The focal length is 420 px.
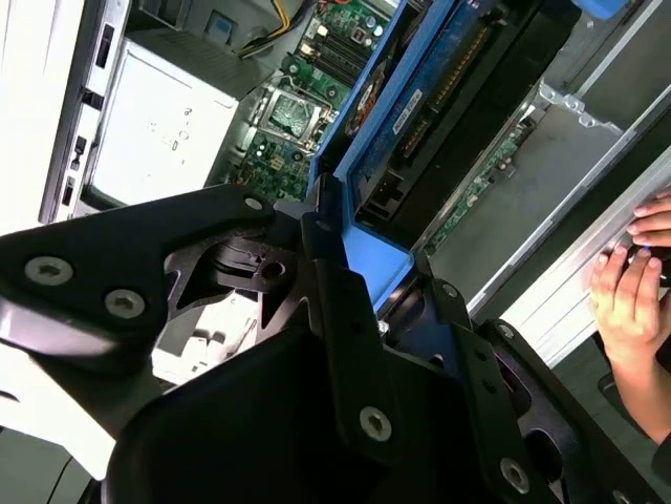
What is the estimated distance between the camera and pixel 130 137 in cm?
29.4

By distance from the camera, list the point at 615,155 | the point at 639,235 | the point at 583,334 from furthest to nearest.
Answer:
the point at 583,334
the point at 639,235
the point at 615,155

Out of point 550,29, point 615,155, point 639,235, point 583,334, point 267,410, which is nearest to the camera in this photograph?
point 267,410

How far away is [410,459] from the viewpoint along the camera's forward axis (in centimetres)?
7.0

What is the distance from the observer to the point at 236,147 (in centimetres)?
43.8

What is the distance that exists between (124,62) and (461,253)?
343 mm

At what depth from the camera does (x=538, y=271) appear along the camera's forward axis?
0.32m

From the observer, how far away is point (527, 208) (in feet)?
1.18

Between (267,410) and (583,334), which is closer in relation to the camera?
(267,410)

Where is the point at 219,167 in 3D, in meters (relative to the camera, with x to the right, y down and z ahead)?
(-0.098, -0.070, 0.354)

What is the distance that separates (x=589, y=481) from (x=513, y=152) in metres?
0.40

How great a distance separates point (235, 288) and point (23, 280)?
51 millimetres

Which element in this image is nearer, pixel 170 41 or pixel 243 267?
pixel 243 267

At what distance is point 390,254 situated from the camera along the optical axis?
13.8 cm

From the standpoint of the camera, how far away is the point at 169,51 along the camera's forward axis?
28.5cm

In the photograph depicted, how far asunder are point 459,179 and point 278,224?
6.1 cm

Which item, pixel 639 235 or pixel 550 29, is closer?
pixel 550 29

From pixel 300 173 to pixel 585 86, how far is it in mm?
272

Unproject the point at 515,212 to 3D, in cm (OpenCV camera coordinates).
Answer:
(16.6, -3.4, 37.8)

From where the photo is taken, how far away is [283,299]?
112mm

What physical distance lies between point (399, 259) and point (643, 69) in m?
0.31

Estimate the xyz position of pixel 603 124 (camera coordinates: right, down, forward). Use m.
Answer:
(0.184, -0.085, 0.280)

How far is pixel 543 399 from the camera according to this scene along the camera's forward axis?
103mm
